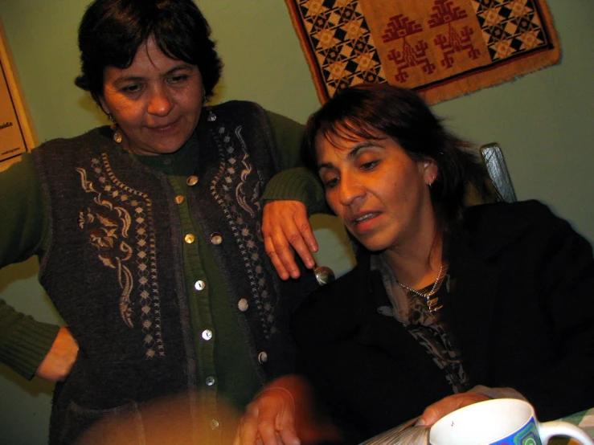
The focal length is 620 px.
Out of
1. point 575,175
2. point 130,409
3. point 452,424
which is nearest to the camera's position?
point 452,424

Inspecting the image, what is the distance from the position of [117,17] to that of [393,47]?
1.19 meters

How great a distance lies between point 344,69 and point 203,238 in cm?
112

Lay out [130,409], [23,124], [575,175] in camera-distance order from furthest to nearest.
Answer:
[23,124] → [575,175] → [130,409]

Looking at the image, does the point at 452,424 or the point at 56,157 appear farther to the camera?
the point at 56,157

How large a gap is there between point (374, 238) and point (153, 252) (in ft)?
1.51

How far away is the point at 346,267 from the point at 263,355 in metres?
1.06

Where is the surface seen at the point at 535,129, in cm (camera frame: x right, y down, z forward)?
(82, -32, 213)

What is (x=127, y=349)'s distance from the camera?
1.24 m

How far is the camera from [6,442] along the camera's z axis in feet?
8.76

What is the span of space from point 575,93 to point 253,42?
1.15 m

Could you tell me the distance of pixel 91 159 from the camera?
1390mm

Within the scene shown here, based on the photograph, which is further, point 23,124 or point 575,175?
point 23,124

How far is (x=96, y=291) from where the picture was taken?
4.15ft

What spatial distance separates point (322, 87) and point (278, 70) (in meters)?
0.19

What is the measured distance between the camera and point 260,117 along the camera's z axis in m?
1.48

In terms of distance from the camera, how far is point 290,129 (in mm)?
1522

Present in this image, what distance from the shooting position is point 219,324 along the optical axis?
1.29 meters

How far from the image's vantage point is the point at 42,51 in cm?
249

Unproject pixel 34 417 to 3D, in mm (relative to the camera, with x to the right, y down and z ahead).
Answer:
(-1118, 829, 2627)

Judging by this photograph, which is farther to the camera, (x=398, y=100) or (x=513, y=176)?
(x=513, y=176)

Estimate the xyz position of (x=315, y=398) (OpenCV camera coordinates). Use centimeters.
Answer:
(4, 36, 128)

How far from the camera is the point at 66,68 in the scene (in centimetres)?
249
